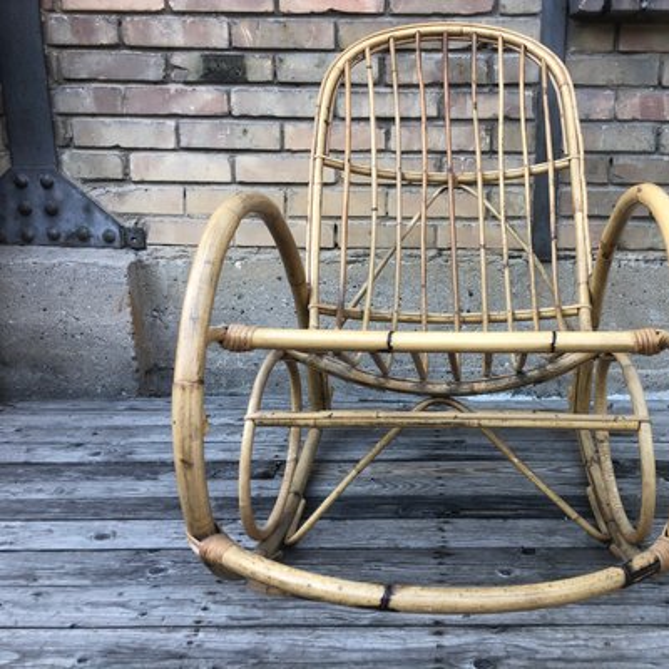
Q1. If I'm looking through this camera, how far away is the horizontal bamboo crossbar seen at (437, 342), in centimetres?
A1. 156

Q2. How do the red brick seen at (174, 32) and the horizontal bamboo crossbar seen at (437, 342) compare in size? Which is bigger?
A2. horizontal bamboo crossbar

